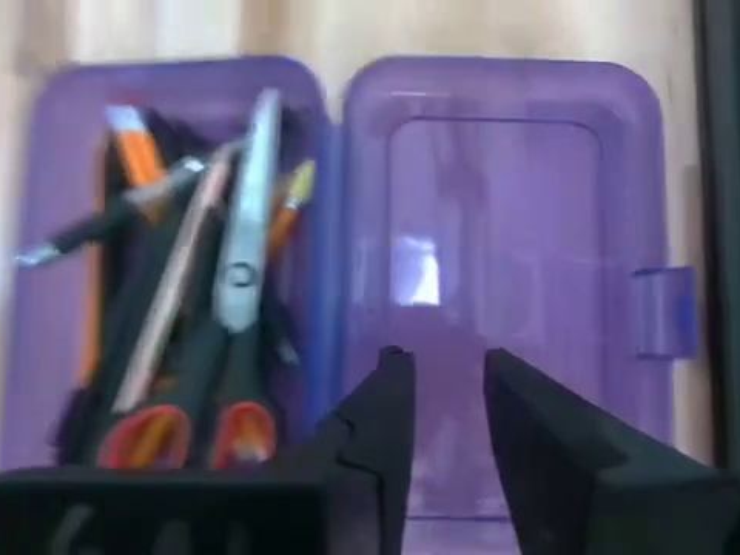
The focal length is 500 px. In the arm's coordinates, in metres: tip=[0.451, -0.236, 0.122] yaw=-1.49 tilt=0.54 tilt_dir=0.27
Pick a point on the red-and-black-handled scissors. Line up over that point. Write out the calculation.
Red-and-black-handled scissors: at (224, 333)
Spot straight below the gripper: (453, 365)
Gap right in the picture ≈ -0.100 m
Gap up in the picture ≈ 0.013 m
Picture right, in the arm's axes = (cos(yaw), sin(yaw)) = (cos(-1.49), sin(-1.49)) = (0.081, -0.997)
Picture up, in the arm's axes = (-sin(yaw), cos(yaw)) = (0.997, 0.081)
Move = gap right × picture right + gap up × picture up = -0.100 × (0.081, -0.997) + 0.013 × (0.997, 0.081) = (0.005, 0.101) m
Target = tip + move = (0.451, -0.236) + (0.005, 0.101) = (0.456, -0.135) m
Length of the move = √(0.005² + 0.101²) = 0.101 m
Lined up before the move (within 0.02 m)? 0.101 ≥ 0.02, so no
